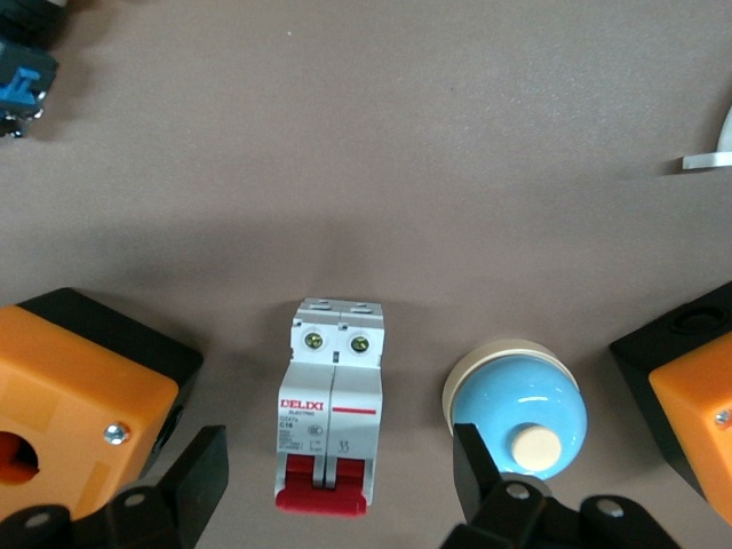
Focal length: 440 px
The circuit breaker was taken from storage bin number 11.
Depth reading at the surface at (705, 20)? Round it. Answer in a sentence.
Along the camera's viewing axis, the surface at (705, 20) is 18 centimetres out.

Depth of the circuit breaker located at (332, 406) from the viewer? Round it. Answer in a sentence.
The camera sees the circuit breaker located at (332, 406) at a depth of 15 centimetres.

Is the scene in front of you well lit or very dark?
Well lit

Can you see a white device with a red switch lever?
Yes, I can.

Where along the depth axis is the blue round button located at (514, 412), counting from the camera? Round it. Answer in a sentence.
From where the picture was taken, the blue round button located at (514, 412) is about 18 centimetres away.

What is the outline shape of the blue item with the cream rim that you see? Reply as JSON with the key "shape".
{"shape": "round"}

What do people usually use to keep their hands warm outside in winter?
Gloves or mittens

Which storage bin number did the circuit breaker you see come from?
The circuit breaker came from storage bin number 11.

